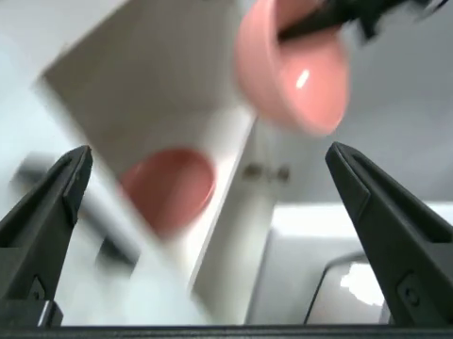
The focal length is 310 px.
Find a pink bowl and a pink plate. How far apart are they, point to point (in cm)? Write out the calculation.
Pink bowl: pixel (292, 72), depth ≈ 34.8 cm
Pink plate: pixel (168, 183), depth ≈ 48.3 cm
Gap across the image ≈ 19.8 cm
Depth gap = 48.3 - 34.8 = 13.5 cm
Straight-line distance = sqrt(gap across the image^2 + depth gap^2) = sqrt(19.8^2 + 13.5^2) = 24.0 cm
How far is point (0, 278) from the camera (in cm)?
6.9
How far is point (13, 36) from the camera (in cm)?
15.9
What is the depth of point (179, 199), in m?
0.449
